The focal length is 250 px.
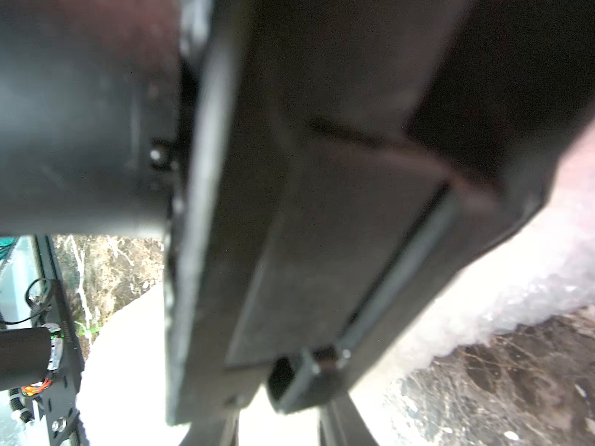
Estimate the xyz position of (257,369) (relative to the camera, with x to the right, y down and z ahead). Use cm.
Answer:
(-0.8, 2.7, 4.8)

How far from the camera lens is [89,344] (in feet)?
0.898

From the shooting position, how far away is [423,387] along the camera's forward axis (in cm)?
14.0

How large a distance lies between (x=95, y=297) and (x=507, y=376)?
0.383m

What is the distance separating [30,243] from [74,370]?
26.4cm

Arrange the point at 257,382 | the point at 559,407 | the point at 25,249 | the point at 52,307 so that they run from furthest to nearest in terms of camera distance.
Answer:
the point at 25,249 > the point at 52,307 > the point at 559,407 > the point at 257,382

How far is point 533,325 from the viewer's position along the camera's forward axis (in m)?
0.128

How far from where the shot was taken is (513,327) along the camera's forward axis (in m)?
0.131

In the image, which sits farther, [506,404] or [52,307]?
[52,307]

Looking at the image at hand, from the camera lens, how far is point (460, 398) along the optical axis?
0.133m

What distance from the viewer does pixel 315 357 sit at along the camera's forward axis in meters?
0.047

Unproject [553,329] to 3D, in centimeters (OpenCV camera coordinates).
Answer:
(11.7, 4.6, 12.5)

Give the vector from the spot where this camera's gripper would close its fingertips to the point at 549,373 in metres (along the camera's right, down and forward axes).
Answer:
(0.122, 0.011, 0.029)

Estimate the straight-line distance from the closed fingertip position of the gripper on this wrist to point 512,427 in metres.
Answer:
0.117

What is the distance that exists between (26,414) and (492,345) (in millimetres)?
530

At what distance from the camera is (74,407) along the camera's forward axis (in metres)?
0.261

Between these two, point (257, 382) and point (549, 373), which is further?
point (549, 373)

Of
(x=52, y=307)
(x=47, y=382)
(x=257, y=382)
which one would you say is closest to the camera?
(x=257, y=382)

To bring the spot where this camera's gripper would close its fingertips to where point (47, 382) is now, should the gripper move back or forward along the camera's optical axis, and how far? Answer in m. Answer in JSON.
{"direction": "forward", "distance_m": 0.173}

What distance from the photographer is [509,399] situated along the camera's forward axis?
0.413 feet

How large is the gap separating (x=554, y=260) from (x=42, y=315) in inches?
19.96

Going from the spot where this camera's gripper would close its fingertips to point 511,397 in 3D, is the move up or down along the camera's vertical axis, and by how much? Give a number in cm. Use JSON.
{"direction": "down", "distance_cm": 2.4}

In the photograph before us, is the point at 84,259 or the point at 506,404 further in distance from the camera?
the point at 84,259

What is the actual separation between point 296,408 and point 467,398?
0.125 m

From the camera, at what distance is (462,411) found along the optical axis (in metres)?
0.132

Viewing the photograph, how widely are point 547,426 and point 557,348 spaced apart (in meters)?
0.032

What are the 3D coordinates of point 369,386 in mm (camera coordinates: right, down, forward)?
(41, 90, 150)
